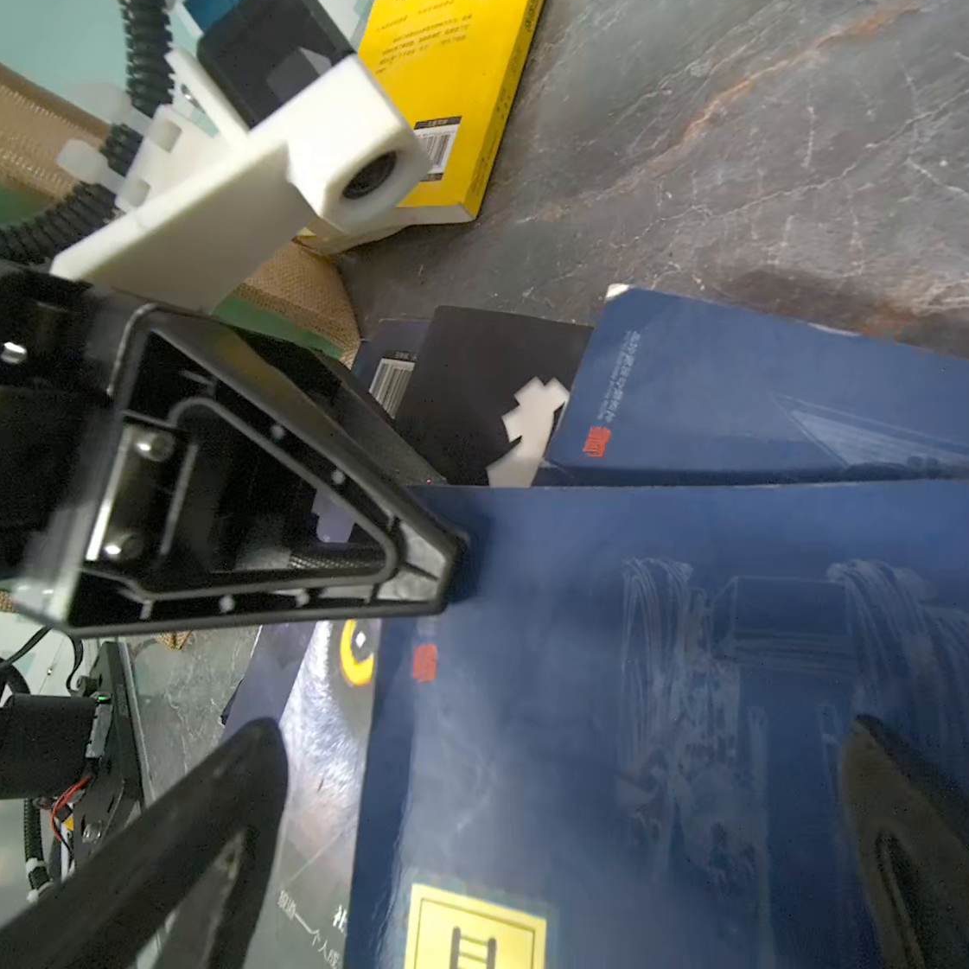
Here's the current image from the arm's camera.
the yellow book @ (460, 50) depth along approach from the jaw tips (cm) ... 33.1
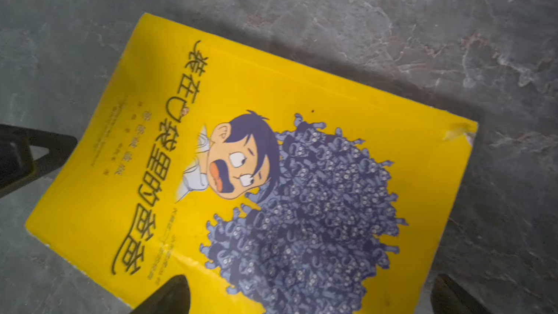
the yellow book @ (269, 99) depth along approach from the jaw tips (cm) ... 6.8
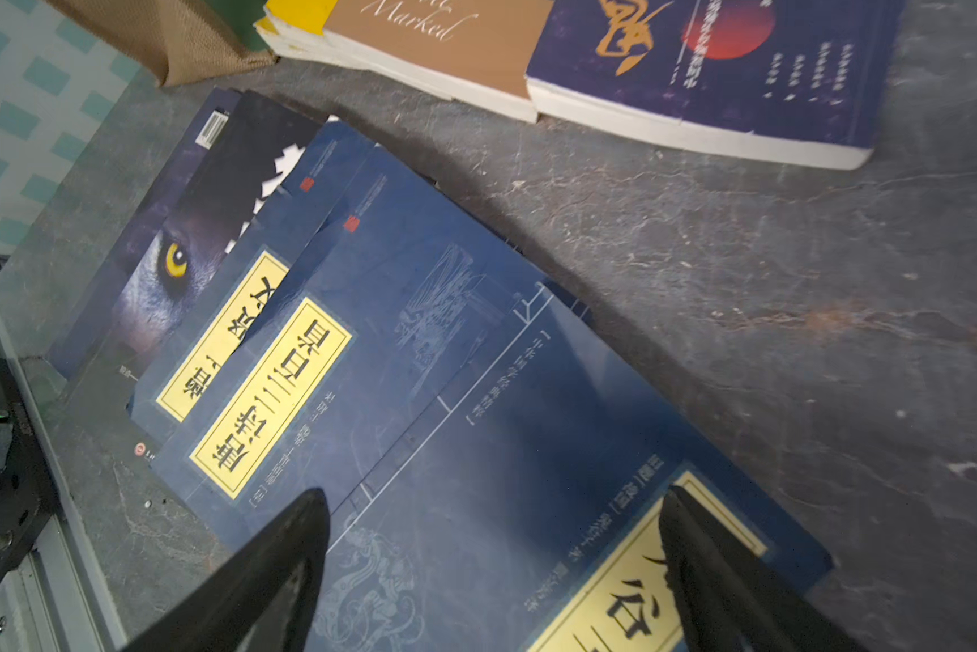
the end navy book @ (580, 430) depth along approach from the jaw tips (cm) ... 5.0
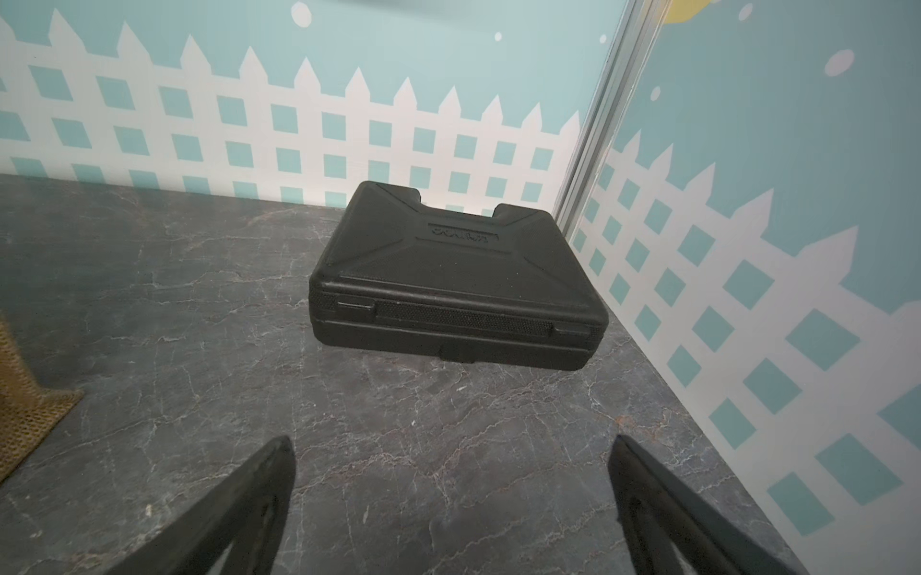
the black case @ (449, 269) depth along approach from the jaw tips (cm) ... 17.2
